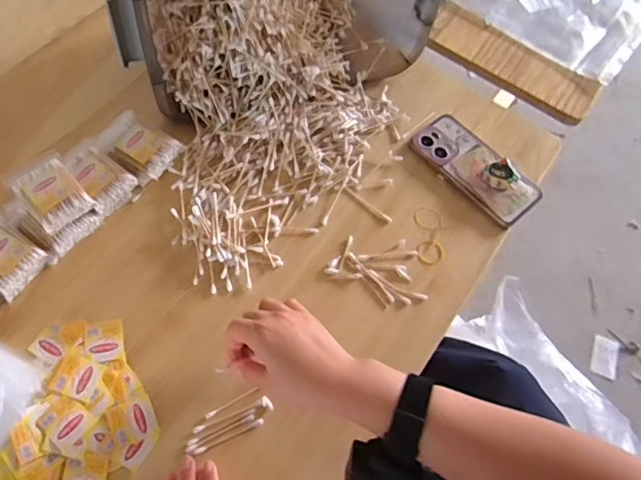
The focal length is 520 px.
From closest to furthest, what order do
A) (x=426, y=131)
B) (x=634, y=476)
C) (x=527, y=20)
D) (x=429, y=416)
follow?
1. (x=634, y=476)
2. (x=429, y=416)
3. (x=426, y=131)
4. (x=527, y=20)

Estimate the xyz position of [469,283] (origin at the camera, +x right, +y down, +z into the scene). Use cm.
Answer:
(16.5, 5.0, 61.2)

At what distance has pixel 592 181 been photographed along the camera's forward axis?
1.431 m

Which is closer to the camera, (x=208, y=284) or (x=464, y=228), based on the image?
(x=208, y=284)

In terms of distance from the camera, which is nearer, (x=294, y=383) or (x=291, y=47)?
(x=294, y=383)

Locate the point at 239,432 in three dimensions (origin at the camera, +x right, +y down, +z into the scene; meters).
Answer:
(-0.081, 0.188, 0.501)

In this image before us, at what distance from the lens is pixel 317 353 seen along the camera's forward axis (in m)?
0.439

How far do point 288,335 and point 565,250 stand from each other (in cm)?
105.9

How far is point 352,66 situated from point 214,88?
0.195m

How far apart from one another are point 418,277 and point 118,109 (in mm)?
421

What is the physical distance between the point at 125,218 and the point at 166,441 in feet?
0.822

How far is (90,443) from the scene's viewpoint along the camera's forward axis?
0.469 m

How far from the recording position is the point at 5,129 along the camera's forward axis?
631 mm

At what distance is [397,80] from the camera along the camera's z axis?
0.774 m

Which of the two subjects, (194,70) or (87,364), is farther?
(194,70)

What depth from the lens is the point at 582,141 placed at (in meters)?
1.478

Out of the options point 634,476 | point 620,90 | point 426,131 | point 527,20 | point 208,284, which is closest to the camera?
point 634,476

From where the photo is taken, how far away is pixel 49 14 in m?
0.705

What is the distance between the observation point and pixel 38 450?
0.455 metres

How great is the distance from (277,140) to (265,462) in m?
0.366

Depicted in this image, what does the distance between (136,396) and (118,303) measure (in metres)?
0.101

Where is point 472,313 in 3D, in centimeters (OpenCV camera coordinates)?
(32.8, 16.2, 119.0)

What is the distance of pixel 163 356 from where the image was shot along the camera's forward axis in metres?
0.524
